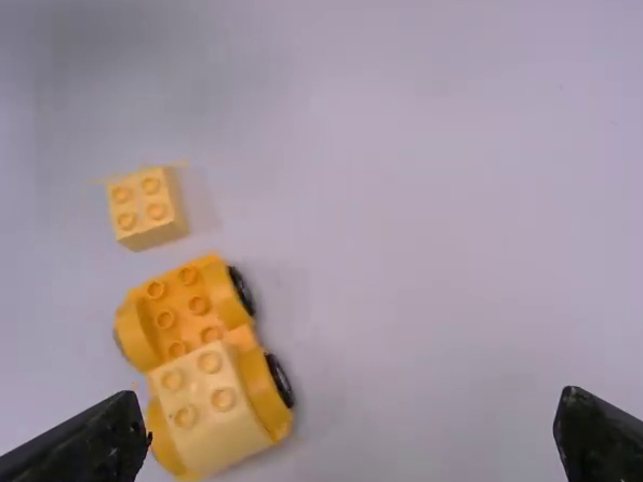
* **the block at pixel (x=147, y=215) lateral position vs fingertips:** Left by 11 cm.
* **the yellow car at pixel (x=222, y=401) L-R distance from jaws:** Left by 5 cm.
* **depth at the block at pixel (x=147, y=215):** 22 cm.
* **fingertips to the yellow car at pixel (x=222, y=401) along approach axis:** 6 cm.
